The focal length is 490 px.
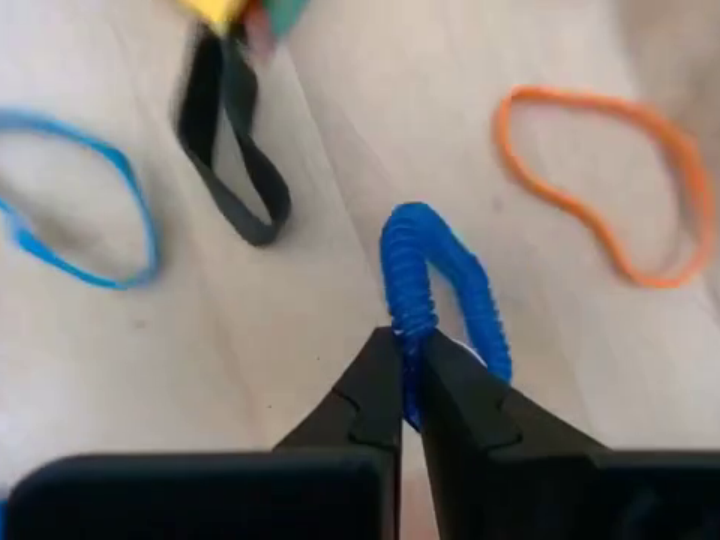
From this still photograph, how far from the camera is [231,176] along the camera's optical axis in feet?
0.485

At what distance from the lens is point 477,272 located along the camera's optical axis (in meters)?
0.145

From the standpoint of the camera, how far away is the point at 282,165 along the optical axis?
0.147 meters

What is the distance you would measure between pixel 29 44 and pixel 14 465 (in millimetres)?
131

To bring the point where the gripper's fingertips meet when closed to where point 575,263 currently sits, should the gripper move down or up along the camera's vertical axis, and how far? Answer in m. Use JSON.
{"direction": "up", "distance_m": 0.020}

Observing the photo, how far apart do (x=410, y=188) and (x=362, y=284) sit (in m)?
0.032

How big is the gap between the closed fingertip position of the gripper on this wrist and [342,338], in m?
0.043

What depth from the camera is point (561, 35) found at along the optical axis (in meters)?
0.143

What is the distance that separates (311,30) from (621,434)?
0.505 feet

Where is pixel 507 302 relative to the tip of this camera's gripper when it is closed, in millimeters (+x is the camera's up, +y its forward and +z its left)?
(8, 37, -33)

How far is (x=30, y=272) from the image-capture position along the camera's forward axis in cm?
15.1

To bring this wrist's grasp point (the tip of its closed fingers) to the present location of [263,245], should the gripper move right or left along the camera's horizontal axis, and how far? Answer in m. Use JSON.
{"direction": "left", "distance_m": 0.041}

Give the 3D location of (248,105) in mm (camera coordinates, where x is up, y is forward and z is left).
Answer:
(49, 146, 33)

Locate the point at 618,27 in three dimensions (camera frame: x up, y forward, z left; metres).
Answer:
(0.072, 0.143, -0.077)

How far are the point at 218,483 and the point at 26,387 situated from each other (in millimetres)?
152

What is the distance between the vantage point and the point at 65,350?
15.1 cm

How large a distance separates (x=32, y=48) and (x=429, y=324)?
5.75 inches

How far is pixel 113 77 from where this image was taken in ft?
0.485

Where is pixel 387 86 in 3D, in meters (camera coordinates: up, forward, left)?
(0.055, 0.145, -0.008)

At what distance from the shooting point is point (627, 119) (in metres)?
0.143

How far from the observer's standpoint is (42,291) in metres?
0.151

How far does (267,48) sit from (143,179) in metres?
0.055
